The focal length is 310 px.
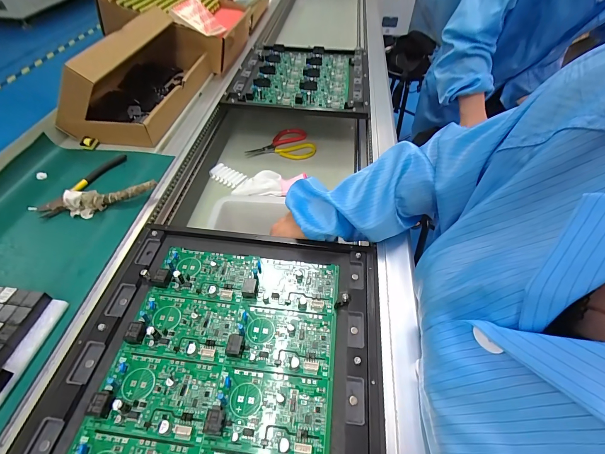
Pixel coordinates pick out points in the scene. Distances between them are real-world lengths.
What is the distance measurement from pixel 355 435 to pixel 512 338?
6.97 inches

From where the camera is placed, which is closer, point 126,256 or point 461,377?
point 461,377

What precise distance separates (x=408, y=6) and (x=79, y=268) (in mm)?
2510

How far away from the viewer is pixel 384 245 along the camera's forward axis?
0.421 metres

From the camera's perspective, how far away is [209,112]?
0.624 m

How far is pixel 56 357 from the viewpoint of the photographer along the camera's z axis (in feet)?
1.058

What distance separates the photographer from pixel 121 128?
0.515 m

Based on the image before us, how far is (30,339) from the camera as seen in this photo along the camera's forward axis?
0.319 meters

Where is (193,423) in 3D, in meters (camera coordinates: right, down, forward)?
(-0.103, 0.184, 0.291)

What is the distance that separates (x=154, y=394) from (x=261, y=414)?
0.108 m

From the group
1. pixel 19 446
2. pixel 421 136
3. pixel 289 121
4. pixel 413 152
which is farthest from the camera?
pixel 421 136

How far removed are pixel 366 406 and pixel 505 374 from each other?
153mm

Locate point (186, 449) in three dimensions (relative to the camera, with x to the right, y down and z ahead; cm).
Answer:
(-10.5, 20.1, 27.9)

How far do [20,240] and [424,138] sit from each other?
96.0 cm

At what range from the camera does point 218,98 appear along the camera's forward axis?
25.54 inches

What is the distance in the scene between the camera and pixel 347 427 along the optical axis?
28.4 centimetres

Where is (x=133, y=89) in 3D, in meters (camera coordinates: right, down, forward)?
(-0.346, -0.282, 0.635)

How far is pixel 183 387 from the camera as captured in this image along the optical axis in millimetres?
311

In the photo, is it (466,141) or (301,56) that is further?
(301,56)

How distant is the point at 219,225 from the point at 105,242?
0.567ft

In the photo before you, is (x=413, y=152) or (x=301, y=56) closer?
(x=413, y=152)

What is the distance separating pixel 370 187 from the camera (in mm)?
402

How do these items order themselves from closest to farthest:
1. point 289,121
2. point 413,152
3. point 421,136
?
point 413,152 → point 289,121 → point 421,136
